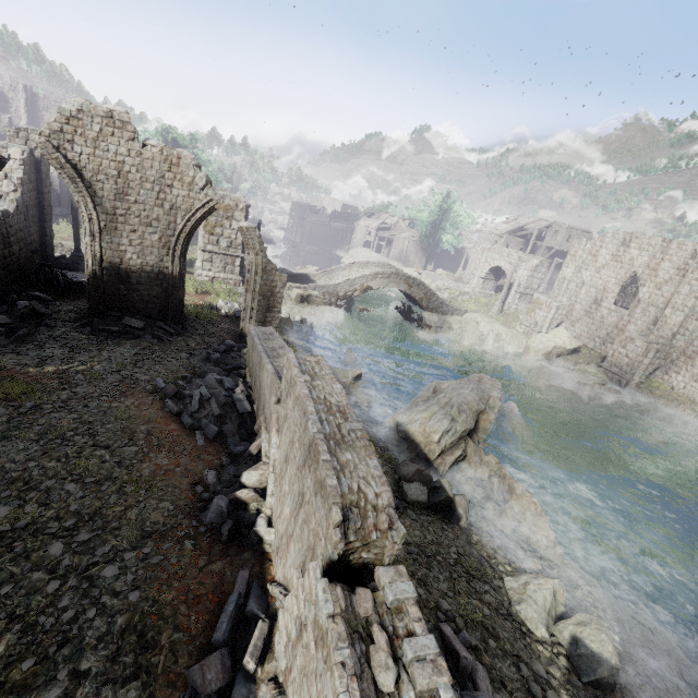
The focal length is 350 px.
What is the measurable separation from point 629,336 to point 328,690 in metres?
30.6

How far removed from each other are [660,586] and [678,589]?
695mm

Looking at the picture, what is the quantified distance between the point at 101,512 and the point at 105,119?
40.4ft

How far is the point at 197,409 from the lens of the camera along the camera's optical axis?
31.7 ft

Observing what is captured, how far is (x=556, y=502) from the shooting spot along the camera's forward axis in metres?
14.3

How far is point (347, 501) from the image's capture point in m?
4.07

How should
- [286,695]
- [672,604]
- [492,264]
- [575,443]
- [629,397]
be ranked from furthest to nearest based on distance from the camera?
1. [492,264]
2. [629,397]
3. [575,443]
4. [672,604]
5. [286,695]

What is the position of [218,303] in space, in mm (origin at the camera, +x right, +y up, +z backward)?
(-7714, 2679, -20656)

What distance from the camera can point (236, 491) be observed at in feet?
23.3

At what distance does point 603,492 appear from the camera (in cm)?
1570

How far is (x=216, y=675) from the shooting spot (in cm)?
409

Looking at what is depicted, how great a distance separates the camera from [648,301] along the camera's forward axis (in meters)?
26.9

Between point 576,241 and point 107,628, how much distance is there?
3903 cm

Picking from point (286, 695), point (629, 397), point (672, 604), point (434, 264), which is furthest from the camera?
point (434, 264)

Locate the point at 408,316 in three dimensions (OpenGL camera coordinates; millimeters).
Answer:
(6307, 3414, -37031)

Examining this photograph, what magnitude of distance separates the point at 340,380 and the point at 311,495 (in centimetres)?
1262

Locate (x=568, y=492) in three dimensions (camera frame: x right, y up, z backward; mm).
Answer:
(9558, -6238, -15180)

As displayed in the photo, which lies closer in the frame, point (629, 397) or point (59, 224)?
point (629, 397)

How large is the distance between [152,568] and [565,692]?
7014mm

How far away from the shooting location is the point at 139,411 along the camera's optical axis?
9203mm

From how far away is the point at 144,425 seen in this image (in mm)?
8711

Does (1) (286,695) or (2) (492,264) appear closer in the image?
(1) (286,695)

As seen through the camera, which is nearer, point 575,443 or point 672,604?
point 672,604
